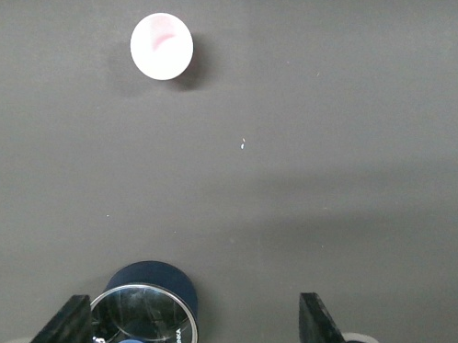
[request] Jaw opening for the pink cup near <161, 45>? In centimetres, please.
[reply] Roughly 7.7 centimetres
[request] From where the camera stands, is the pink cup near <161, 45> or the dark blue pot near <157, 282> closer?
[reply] The pink cup
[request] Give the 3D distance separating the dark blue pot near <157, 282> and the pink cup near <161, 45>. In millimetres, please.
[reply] Roughly 338 millimetres
